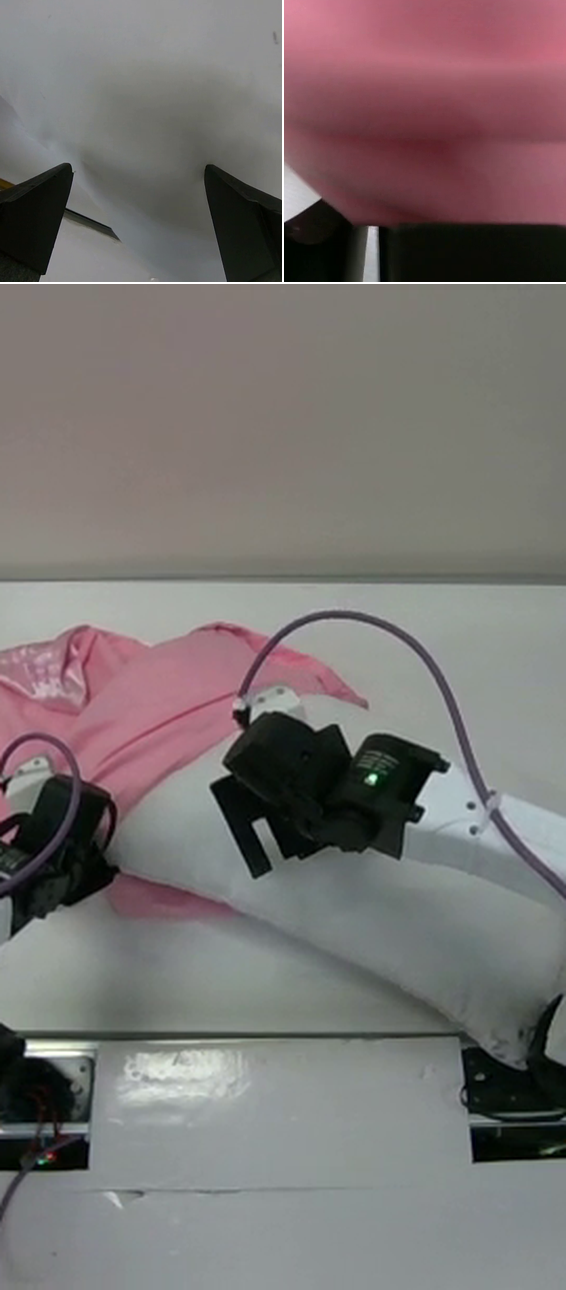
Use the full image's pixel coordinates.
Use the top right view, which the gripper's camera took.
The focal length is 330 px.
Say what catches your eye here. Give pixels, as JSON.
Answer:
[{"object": "pink pillowcase", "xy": [410, 58]}]

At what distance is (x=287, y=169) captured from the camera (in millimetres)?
183

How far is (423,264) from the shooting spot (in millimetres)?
40

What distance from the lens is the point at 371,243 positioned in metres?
0.212

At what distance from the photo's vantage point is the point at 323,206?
92mm

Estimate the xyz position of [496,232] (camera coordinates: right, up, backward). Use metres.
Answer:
(0.007, -0.010, -0.035)

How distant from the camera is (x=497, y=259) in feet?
0.109

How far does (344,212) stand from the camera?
10.5cm

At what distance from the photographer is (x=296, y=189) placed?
0.617 feet

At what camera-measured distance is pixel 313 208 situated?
90 millimetres

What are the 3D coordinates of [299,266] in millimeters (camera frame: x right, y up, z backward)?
(-21, -21, -52)
